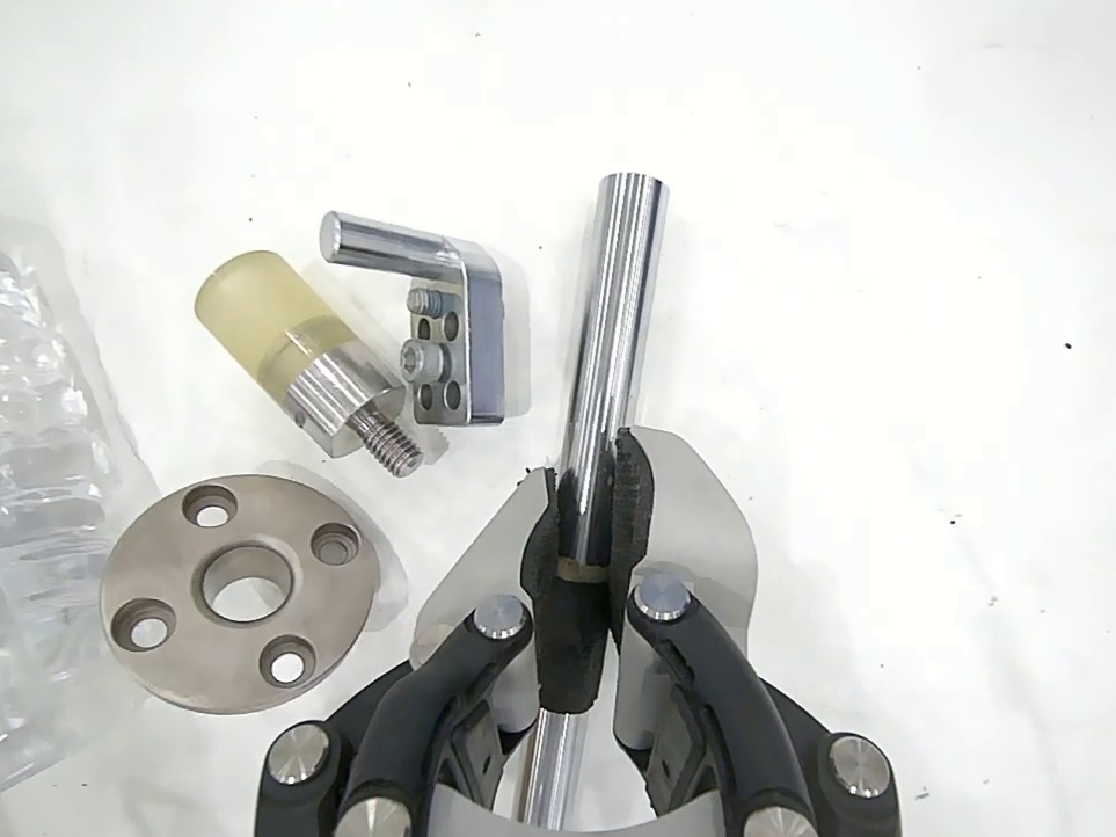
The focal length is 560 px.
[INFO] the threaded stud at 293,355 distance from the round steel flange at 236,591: 7 centimeters
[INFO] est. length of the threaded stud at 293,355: 6 centimeters
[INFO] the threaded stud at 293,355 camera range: 13 centimeters
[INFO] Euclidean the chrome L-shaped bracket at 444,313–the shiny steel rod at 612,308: 4 centimeters
